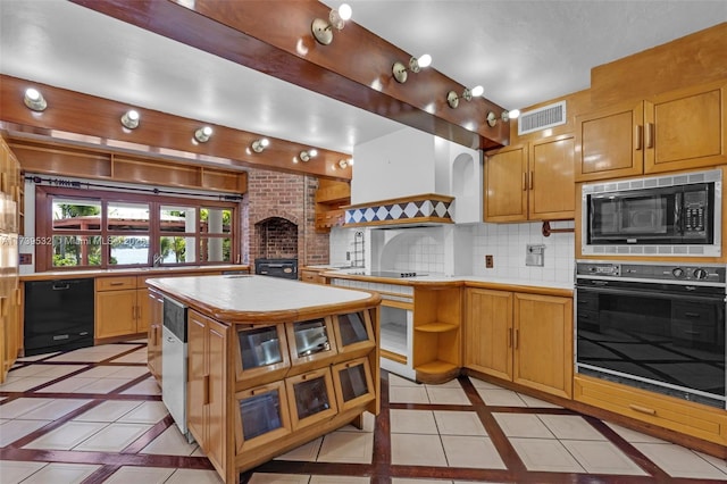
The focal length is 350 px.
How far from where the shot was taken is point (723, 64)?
2025 mm

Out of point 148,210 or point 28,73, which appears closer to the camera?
point 28,73

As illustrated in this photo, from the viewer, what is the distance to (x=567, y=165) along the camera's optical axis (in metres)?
2.84

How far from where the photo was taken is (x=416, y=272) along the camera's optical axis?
407 cm

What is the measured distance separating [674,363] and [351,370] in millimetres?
1958

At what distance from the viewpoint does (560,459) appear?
6.51 feet

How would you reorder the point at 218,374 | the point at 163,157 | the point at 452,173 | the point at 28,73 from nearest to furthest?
the point at 218,374, the point at 28,73, the point at 452,173, the point at 163,157

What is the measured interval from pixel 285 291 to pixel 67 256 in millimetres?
4078

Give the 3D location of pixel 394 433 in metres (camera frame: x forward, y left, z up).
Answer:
(2.25, -0.20, -1.24)

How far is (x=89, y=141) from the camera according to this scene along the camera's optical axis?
9.86 ft

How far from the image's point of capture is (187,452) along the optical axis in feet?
6.72

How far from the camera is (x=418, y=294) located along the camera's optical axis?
314 centimetres

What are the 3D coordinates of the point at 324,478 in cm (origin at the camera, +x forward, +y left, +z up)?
(182, 21, -124)

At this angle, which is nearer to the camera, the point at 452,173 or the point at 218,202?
the point at 452,173

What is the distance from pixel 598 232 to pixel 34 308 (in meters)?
5.50

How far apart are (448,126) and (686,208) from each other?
1.61m

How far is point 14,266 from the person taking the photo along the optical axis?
11.0 ft

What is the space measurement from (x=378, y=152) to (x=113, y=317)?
3860 mm

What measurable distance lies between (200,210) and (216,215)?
0.32 meters

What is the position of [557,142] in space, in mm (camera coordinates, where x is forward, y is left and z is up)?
(2916, -1630, 836)

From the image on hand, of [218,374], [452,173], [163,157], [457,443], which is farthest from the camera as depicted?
[163,157]

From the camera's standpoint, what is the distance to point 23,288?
12.4ft

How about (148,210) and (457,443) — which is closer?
(457,443)
